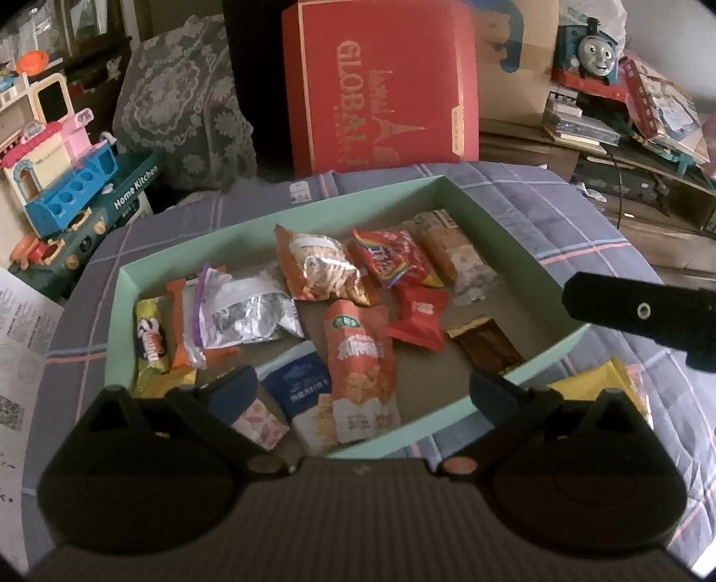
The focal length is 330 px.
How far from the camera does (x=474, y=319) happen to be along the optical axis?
11.47 inches

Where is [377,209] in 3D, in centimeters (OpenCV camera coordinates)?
(1.8, -8.5, 36.0)

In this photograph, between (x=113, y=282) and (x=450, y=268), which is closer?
(x=450, y=268)

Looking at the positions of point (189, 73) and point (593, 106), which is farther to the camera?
point (189, 73)

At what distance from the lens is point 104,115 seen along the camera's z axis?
730 millimetres

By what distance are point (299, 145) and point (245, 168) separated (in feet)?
1.176

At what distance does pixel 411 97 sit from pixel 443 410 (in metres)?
0.509

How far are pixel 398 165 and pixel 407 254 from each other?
0.302 metres

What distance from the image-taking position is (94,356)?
0.273m

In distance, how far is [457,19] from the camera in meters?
0.428

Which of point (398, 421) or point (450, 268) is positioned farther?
point (450, 268)

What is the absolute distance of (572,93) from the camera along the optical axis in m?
0.596

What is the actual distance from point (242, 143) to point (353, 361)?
29.28 inches

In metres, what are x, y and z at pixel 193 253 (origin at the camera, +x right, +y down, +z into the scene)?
(-0.171, -0.034, 0.309)

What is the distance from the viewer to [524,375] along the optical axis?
0.223 m

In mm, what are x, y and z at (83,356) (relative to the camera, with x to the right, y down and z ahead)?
(-314, 80, 272)

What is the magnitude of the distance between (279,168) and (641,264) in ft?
2.686

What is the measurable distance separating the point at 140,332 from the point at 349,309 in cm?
20.2

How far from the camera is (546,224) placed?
39.3cm

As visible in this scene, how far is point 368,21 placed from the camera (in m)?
0.430

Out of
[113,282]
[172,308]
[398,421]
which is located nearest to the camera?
[398,421]

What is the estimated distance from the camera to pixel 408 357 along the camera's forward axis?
0.889ft

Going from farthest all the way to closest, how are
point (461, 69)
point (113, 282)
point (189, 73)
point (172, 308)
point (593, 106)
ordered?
1. point (189, 73)
2. point (593, 106)
3. point (461, 69)
4. point (113, 282)
5. point (172, 308)
